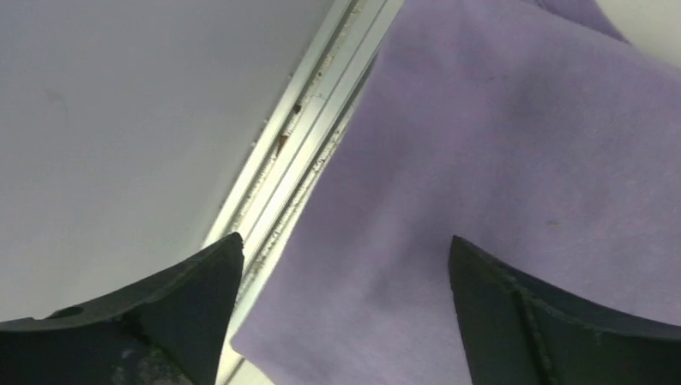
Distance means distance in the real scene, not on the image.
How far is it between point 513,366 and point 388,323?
0.339 feet

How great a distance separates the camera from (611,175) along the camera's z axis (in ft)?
0.484

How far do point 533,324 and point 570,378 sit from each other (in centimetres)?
1.5

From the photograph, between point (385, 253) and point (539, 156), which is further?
point (385, 253)

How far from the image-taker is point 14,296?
0.169 metres

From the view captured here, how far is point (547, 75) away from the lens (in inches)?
5.94

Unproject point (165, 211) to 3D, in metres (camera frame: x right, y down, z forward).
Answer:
(-0.100, 0.011, 0.212)

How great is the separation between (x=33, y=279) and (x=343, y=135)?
16.1 centimetres

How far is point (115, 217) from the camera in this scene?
0.187 metres

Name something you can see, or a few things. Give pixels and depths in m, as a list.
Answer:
- folded lavender t-shirt (509,163): 0.160 m
- metal rail (295,163): 0.213 m

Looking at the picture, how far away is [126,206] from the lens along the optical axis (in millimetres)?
188

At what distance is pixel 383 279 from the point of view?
18.7 cm

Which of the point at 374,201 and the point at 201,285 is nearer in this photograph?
the point at 201,285

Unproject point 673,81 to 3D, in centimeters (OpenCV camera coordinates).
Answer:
(12.6, -4.2, 13.7)

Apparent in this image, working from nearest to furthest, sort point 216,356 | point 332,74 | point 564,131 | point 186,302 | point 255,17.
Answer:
point 186,302 < point 216,356 < point 564,131 < point 255,17 < point 332,74

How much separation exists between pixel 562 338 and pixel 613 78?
122 mm

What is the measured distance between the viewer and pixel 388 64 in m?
0.174

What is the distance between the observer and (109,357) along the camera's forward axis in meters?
0.065
